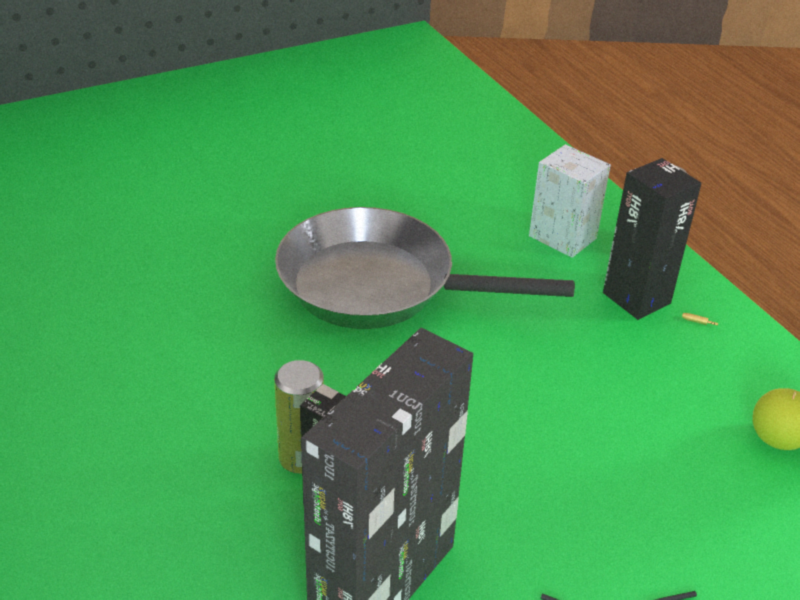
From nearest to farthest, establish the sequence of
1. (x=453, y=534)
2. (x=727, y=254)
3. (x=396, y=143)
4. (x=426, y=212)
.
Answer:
(x=453, y=534) → (x=426, y=212) → (x=396, y=143) → (x=727, y=254)

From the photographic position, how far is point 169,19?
6.204ft

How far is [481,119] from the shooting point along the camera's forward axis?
6.089 ft

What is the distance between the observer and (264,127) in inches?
71.32

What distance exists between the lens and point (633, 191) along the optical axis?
4.516 ft

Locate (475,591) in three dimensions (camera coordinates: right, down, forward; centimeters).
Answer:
(7.8, 30.1, 111.8)

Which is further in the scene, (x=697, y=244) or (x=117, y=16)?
(x=697, y=244)

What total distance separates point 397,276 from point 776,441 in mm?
545

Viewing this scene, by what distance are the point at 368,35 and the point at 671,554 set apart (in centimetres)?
126.1

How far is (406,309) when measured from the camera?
4.583 ft

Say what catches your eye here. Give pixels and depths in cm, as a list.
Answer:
- box [387, 475]: 92.7 cm

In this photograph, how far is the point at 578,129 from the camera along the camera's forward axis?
3242 millimetres

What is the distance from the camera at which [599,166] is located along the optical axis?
4.963 ft

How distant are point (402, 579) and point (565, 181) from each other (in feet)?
2.163

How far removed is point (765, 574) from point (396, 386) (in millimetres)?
491

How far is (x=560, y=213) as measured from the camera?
153.6 cm

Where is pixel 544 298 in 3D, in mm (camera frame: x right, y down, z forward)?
(199, -2, 1489)

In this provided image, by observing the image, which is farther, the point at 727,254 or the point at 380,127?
the point at 727,254
